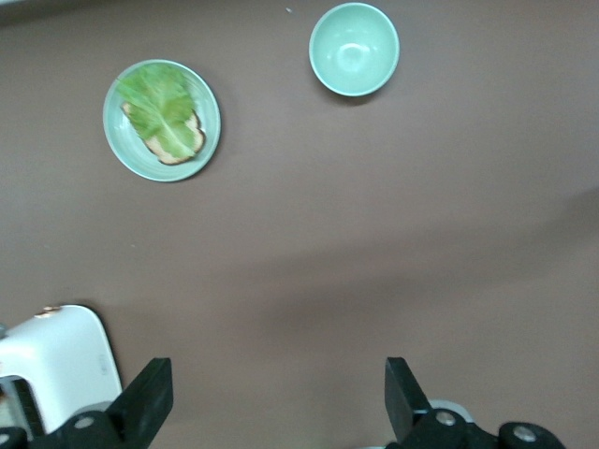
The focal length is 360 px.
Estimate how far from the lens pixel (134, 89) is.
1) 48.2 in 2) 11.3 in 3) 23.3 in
3) 23.3 in
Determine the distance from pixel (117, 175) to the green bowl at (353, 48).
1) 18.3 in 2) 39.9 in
1) 18.3 in
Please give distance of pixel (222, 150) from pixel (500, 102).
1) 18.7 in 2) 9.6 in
1) 18.7 in
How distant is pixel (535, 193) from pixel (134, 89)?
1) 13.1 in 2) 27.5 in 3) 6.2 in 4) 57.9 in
2) 27.5 in
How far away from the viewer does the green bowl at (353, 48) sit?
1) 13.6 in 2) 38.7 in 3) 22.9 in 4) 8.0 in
3) 22.9 in
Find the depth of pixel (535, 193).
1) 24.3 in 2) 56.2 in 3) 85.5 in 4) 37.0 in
1) 24.3 in
